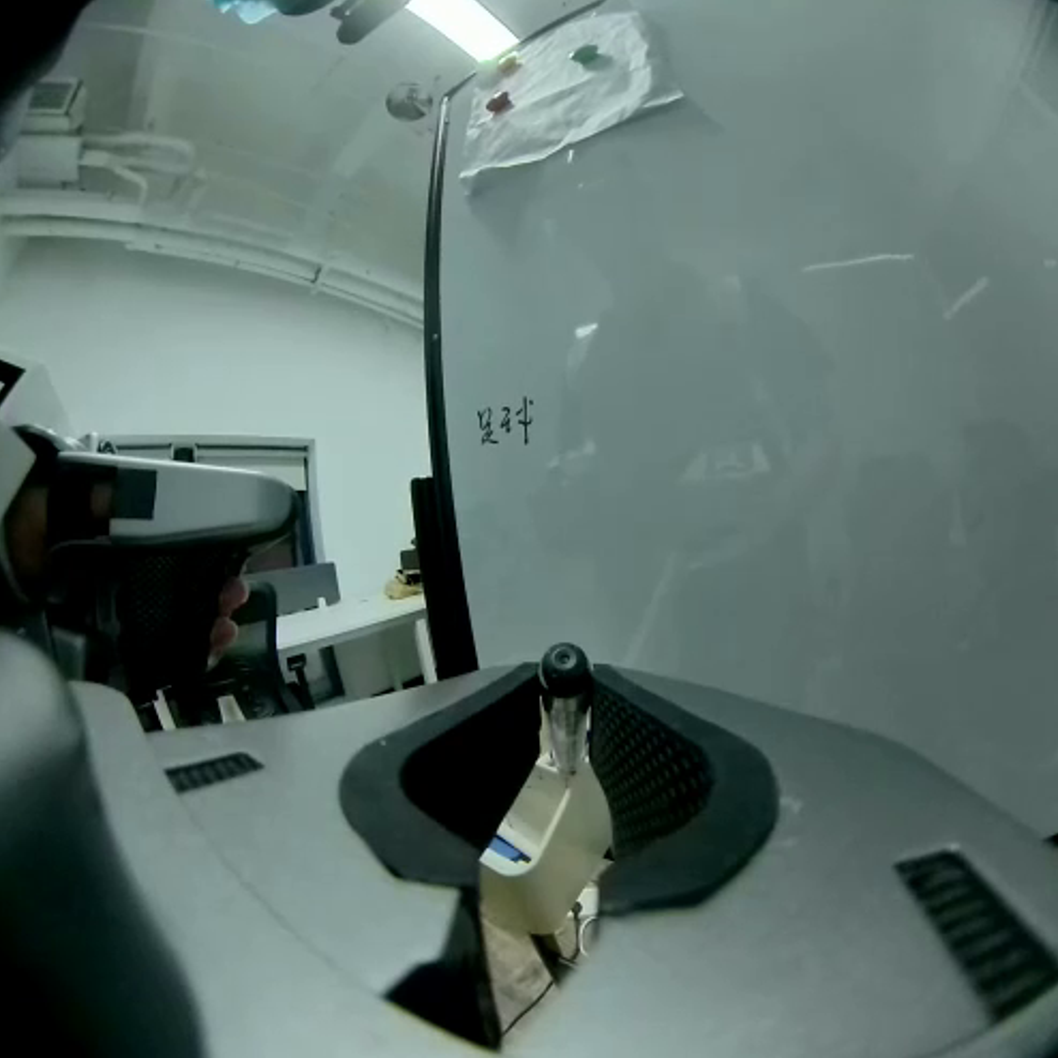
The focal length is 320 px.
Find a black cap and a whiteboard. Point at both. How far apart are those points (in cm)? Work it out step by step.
Black cap: pixel (562, 673), depth ≈ 7.9 cm
Whiteboard: pixel (844, 330), depth ≈ 10.8 cm
Difference across the image ≈ 17.9 cm
Depth difference = 10.8 − 7.9 = 2.9 cm
Straight-line distance = √(difference across the image² + depth difference²) = √(17.9² + 2.9²) = 18.1 cm
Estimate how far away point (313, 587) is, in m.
1.59
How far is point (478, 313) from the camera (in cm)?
21.3
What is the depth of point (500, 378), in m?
0.21
